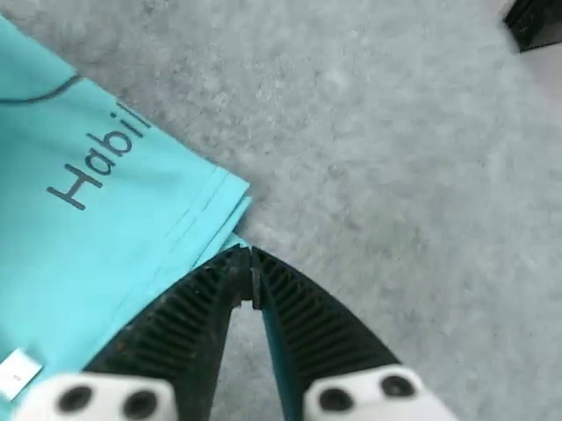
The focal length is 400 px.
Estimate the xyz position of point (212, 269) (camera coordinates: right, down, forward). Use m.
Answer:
(-0.019, 0.019, 0.116)

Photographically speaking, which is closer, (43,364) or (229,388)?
(43,364)

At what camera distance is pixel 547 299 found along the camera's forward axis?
31.2cm

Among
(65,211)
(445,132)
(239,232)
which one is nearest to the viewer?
(65,211)

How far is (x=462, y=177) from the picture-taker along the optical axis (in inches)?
10.70

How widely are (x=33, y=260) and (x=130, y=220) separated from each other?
4.8cm

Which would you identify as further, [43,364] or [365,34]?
[365,34]

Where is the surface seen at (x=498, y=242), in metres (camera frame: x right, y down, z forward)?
(0.161, 0.027, 0.290)

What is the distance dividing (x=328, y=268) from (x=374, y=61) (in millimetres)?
129

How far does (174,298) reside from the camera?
102mm

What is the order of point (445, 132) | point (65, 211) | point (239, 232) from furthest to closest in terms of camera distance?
point (445, 132) → point (239, 232) → point (65, 211)

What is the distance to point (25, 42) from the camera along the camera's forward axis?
0.185 meters

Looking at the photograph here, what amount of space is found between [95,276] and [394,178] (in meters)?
0.183

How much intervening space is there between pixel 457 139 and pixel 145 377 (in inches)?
9.85

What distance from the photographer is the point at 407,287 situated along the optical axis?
0.268 metres

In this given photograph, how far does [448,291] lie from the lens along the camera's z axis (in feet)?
0.921

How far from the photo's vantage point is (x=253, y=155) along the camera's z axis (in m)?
0.225

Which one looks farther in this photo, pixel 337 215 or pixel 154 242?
pixel 337 215

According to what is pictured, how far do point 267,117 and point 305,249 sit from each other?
3.18 inches

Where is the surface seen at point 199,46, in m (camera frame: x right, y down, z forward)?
(-0.041, -0.086, 0.218)

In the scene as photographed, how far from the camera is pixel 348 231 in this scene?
24.7 centimetres

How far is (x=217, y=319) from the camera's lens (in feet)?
0.330

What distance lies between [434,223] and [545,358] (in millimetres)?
165
